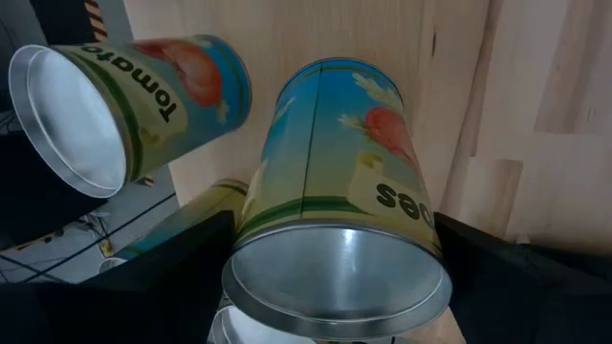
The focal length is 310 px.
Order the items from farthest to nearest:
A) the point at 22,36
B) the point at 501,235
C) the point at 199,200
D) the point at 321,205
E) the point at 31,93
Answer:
the point at 22,36 > the point at 501,235 > the point at 199,200 > the point at 31,93 > the point at 321,205

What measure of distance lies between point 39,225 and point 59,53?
2278 mm

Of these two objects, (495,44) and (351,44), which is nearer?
(351,44)

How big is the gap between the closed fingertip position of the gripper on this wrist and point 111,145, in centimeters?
9.8

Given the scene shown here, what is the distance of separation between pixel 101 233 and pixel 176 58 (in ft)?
8.519

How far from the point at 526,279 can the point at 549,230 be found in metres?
0.315

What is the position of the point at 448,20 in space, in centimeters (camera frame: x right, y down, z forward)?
(12.1, -13.3, 26.5)

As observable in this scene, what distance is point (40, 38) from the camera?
5.623 feet

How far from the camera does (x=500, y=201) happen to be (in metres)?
0.315

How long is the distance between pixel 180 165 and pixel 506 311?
243mm

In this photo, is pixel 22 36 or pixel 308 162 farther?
pixel 22 36

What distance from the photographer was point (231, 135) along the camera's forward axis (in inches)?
8.78

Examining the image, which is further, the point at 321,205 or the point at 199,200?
the point at 199,200

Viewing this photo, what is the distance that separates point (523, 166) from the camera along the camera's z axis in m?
0.293

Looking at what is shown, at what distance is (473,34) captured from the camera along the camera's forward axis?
10.33 inches

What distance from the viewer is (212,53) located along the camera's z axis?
17.3 centimetres

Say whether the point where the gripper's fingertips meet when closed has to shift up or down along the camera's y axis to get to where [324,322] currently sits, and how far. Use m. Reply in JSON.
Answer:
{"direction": "down", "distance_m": 0.035}

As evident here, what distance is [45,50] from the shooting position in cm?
11.6

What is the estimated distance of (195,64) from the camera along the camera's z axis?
0.517ft

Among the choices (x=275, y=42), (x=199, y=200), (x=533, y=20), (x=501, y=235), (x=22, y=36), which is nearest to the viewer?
(x=275, y=42)

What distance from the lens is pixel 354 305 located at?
11.2 cm

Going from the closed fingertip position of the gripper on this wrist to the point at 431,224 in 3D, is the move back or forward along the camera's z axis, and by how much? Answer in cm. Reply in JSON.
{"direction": "back", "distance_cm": 2.0}

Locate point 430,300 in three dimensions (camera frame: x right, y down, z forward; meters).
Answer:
(0.039, 0.040, 0.097)

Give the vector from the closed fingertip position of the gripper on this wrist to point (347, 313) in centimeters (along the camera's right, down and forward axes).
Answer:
(0.4, 3.2, 0.4)

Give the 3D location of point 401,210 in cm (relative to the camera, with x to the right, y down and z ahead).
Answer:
(2.4, 0.9, 8.2)

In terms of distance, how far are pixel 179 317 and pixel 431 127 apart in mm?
296

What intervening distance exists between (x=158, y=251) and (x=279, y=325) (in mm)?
58
